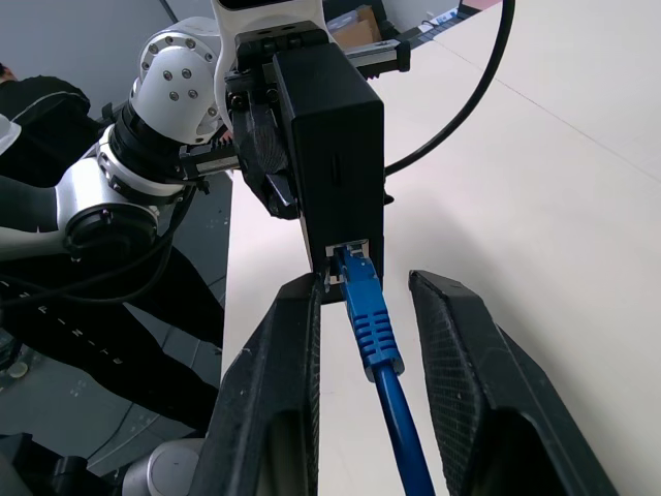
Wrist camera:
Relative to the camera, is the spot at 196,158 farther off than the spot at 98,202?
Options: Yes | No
No
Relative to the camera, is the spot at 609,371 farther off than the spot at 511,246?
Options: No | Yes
No
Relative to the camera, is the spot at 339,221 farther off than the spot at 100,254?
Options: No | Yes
No
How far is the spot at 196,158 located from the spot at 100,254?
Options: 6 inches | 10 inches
6 inches
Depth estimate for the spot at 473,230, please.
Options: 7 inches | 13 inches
13 inches
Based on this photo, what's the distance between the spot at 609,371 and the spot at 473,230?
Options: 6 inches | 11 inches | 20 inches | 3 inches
6 inches
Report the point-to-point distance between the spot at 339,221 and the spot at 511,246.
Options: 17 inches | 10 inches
10 inches
